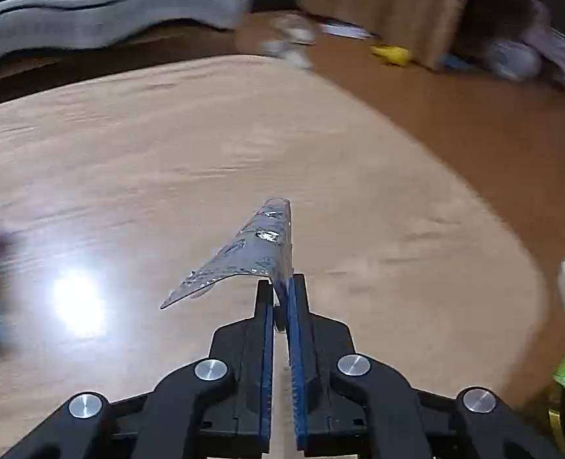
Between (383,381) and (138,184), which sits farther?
(138,184)

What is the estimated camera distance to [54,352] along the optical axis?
0.223 meters

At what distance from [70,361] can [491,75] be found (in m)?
2.415

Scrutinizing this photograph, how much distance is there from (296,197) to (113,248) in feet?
0.545

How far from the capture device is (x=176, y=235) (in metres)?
0.309

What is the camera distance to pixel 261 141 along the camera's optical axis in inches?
16.16

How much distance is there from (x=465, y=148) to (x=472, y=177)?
17.1 cm

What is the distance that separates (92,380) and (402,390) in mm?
212

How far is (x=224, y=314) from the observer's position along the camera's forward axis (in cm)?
27.1

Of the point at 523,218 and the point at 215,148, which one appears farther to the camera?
the point at 523,218

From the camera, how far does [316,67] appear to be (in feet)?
5.073

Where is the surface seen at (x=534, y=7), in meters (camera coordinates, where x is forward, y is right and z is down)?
(1.815, 1.562, -1.310)

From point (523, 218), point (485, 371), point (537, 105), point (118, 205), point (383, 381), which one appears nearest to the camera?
point (383, 381)

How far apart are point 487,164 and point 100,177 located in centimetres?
133.5

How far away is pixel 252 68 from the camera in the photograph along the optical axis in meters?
0.523

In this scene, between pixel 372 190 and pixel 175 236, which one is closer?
pixel 175 236

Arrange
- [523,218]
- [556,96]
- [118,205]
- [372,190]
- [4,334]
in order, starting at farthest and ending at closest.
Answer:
[556,96], [523,218], [372,190], [118,205], [4,334]

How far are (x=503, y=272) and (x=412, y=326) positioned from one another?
0.129m

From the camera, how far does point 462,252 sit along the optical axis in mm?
351

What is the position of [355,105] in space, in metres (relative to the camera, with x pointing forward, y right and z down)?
(0.498, 0.095, -0.160)

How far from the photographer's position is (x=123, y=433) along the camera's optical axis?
6.8cm

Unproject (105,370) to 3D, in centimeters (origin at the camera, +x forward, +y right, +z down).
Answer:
(22.5, -11.1, 9.2)

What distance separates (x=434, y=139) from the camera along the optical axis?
1327mm
